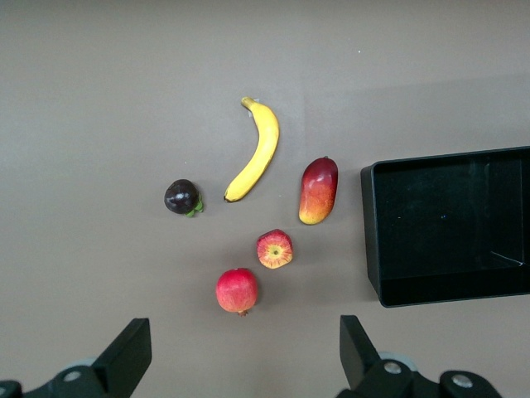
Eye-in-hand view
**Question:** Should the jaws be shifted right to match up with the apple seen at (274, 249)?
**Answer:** Yes

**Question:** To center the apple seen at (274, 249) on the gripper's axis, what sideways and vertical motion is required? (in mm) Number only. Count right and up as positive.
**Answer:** (22, -55)

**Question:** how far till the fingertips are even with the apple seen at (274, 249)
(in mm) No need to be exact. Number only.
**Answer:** 392

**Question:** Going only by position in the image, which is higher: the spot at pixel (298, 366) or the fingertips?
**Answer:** The fingertips

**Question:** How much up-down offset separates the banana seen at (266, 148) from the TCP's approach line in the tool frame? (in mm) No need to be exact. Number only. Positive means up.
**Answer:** 121

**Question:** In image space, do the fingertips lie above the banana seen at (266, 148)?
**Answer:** No

